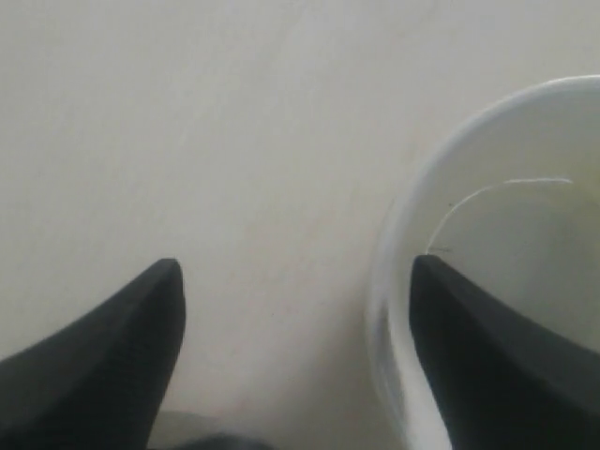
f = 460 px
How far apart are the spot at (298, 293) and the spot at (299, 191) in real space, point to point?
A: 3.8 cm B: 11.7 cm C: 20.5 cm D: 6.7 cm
A

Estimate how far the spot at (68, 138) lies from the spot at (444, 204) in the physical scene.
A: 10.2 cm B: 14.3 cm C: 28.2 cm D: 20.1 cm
B

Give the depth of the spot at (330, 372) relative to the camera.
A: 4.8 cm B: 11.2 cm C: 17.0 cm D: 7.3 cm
C

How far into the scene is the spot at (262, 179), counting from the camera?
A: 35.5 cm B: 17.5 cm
B

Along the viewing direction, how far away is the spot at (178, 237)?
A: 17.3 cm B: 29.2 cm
A

